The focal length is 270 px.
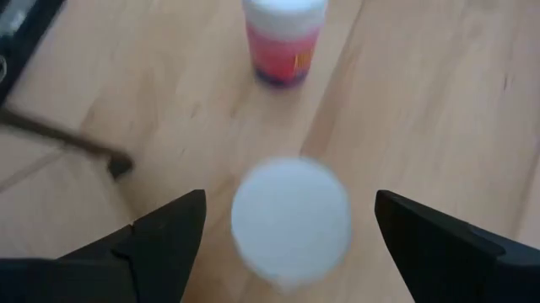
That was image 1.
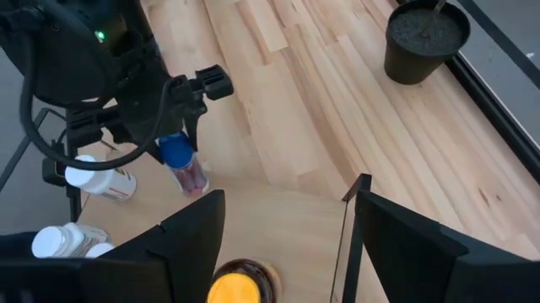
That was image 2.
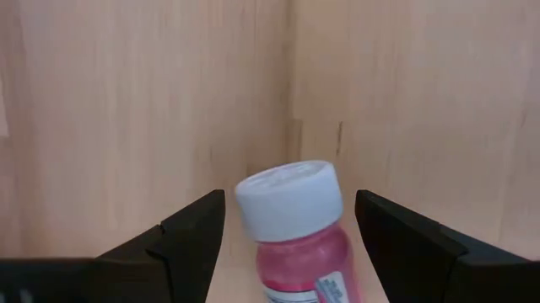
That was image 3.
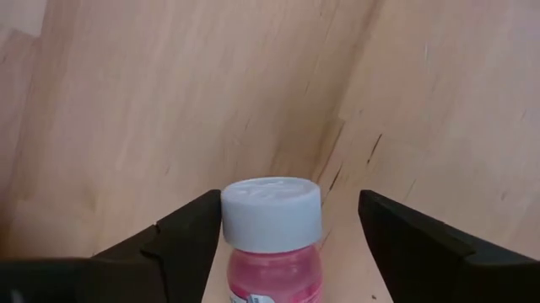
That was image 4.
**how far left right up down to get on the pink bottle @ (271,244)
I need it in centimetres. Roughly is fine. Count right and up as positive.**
[-1, +0]

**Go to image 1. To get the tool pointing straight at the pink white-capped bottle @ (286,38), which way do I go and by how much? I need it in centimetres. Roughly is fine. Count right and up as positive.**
[+0, +6]

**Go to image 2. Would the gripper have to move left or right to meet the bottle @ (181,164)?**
left

